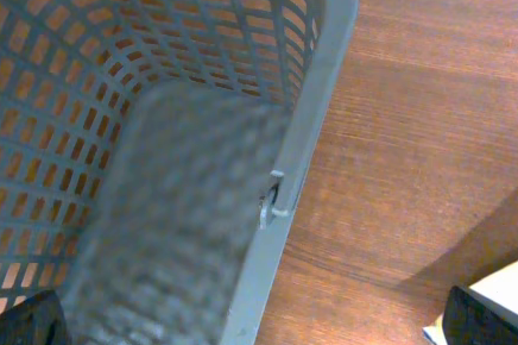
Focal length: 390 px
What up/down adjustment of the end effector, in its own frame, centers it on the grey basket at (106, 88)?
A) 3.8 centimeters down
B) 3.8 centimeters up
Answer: A
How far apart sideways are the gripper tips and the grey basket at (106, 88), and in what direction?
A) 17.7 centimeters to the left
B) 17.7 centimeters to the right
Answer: A
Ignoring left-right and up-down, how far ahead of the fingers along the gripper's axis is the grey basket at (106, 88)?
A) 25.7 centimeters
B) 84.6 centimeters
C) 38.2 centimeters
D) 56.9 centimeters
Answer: C
